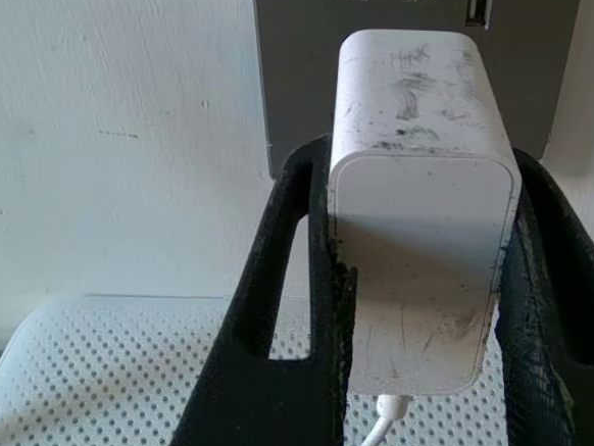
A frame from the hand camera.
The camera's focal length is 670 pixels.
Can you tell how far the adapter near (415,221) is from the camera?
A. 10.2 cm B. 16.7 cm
A
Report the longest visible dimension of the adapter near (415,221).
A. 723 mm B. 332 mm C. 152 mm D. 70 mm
D
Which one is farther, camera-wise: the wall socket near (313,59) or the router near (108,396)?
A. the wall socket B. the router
B
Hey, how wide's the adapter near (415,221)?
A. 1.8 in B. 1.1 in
B
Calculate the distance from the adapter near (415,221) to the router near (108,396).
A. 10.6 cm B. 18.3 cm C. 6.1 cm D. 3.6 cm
B
